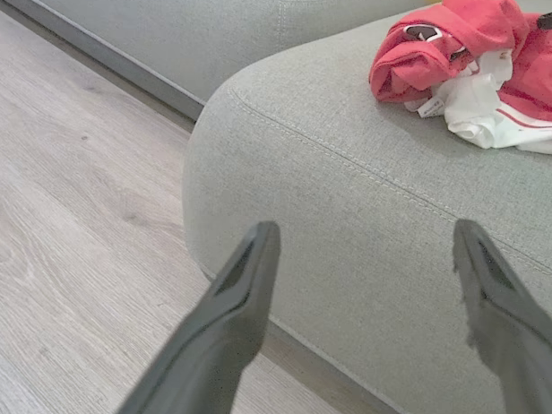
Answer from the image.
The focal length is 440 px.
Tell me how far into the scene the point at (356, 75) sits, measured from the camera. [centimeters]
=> 43.5 centimeters
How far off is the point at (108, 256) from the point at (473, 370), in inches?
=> 21.3 inches
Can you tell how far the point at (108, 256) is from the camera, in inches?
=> 27.8 inches
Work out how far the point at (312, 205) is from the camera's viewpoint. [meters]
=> 0.393 meters
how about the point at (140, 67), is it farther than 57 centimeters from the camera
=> yes
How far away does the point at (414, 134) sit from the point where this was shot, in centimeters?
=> 37.1 centimeters
